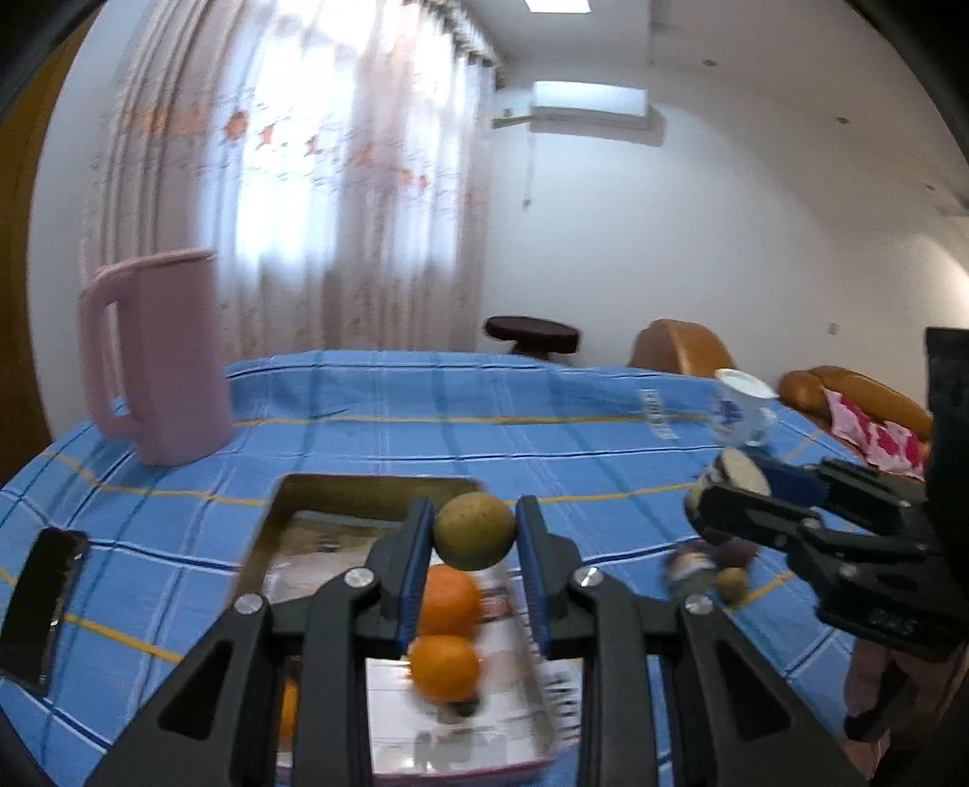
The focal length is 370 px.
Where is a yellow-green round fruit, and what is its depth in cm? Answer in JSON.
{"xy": [474, 530], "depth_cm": 10.6}
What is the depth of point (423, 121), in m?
1.42
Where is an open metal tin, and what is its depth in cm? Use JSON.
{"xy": [340, 487], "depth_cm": 25.2}
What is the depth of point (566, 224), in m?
2.30
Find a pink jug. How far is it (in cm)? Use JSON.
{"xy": [158, 358], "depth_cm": 25.5}
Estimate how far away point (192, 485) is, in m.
0.26
